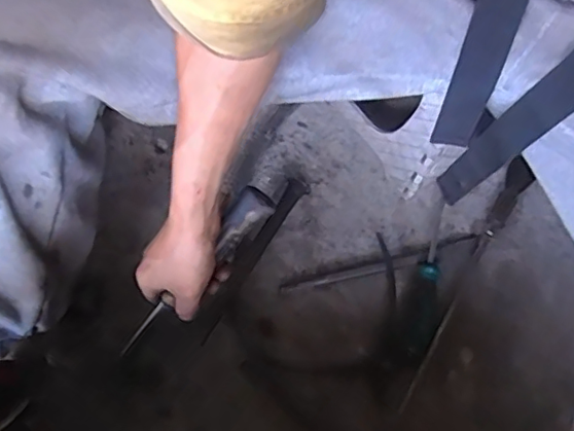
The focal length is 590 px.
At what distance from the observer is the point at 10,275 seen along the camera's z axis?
514mm

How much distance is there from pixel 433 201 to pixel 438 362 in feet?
0.676

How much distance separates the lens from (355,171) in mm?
776

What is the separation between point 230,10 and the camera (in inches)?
14.91

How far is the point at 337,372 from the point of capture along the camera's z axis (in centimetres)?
69.6

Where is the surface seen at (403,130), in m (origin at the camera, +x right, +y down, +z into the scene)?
(0.133, -0.096, 0.696)

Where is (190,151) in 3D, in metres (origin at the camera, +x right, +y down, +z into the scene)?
(-0.076, -0.049, 0.461)

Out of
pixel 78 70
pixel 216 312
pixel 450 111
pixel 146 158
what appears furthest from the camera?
pixel 146 158

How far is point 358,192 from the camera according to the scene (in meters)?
0.769

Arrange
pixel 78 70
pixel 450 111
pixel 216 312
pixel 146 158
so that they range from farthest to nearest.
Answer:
pixel 146 158
pixel 216 312
pixel 450 111
pixel 78 70

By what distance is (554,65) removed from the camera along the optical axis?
427 mm

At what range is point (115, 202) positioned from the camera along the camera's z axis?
74.2 cm

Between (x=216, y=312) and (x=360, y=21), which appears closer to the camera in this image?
(x=360, y=21)

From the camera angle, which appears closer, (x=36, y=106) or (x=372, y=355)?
(x=36, y=106)

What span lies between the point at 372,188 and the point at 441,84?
1.022 ft

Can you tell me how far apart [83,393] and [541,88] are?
0.561m

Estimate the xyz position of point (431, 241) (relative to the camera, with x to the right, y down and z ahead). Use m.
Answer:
(0.179, 0.034, 0.748)

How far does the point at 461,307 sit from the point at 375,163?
0.211m

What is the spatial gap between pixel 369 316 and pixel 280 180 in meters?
0.207

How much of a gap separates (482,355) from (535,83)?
0.380 m

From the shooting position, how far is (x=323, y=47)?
0.473 metres

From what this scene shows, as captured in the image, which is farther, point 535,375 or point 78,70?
point 535,375

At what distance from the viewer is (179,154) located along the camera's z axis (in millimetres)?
464
